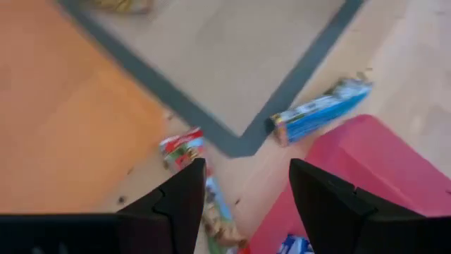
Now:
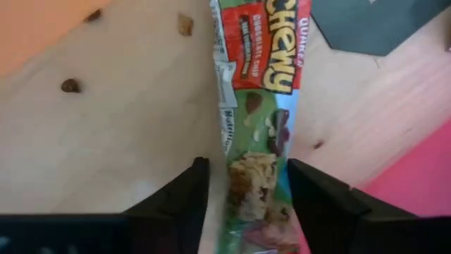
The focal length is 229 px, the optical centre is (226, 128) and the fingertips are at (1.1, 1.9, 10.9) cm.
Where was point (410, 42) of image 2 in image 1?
[263, 147]
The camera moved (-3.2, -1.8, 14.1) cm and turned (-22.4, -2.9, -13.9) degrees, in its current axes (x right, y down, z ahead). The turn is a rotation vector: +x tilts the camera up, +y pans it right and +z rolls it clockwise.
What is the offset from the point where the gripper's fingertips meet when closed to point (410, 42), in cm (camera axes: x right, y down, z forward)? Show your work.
Same point in image 1: (263, 147)
Lens distortion: small
Corrected for the turn = (263, 147) rotated by (22.4, 2.9, 13.9) degrees = (282, 66)
Parallax in x = 282 - 410 = -128 px
Pixels from centre = 282 - 226 = 56 px
Depth = (focal length * move right - pixels from centre * move ahead) / parallax = (229 * (-3.2) - 56 * 14.1) / (-128) = (-732.8 - 789.6) / (-128) = -1522.4 / (-128) = 11.9 cm
Right of the camera = (x - centre x) * depth / focal length = (410 - 226) * 11.9 / 229 = 9.6 cm
Down from the camera = (y - centre y) * depth / focal length = (42 - 128) * 11.9 / 229 = -4.5 cm
From the fingertips = (right, down, depth) - fingertips = (9.6, -4.5, 11.9) - (1.1, 1.9, 10.9) = (8.5, -6.4, 1.0) cm
Would the fingertips close on that exact spot? no
